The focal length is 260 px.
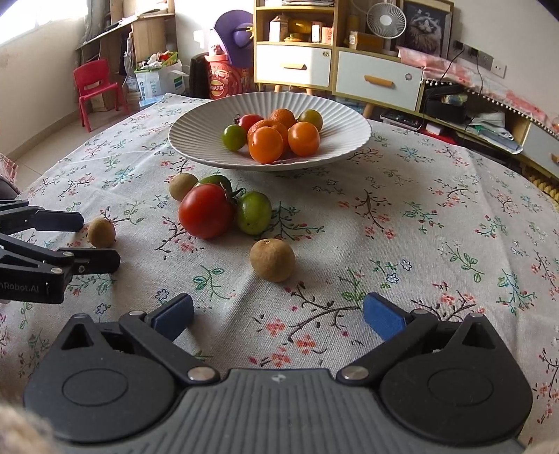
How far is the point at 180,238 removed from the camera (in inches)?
7.47

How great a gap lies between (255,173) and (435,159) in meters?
0.238

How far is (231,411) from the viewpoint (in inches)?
1.72

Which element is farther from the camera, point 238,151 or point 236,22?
point 236,22

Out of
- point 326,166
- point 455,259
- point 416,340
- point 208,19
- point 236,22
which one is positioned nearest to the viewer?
point 416,340

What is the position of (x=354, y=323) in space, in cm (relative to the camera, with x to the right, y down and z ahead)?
(4.4, 4.9, 13.8)

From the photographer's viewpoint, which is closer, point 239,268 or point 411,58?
point 239,268

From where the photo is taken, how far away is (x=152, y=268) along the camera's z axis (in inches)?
6.70

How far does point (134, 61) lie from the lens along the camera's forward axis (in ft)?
4.106

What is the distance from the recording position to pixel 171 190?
21.5 centimetres

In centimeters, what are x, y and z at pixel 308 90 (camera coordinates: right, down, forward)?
(14.8, -69.3, 108.2)

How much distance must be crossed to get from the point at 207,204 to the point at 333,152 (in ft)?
0.403

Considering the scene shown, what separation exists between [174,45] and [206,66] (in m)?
0.583

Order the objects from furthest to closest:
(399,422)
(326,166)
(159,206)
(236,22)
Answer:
1. (236,22)
2. (326,166)
3. (159,206)
4. (399,422)

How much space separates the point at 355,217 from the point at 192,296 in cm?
13.5

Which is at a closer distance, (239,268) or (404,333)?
(404,333)

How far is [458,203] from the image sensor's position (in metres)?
0.219

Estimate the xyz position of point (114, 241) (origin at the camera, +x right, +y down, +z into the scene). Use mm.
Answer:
(-136, 3, 188)

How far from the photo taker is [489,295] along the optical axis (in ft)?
0.460

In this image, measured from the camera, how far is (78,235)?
0.633 feet

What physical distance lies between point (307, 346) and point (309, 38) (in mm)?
1348

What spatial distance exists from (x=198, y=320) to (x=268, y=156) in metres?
0.140

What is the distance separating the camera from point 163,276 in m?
0.165
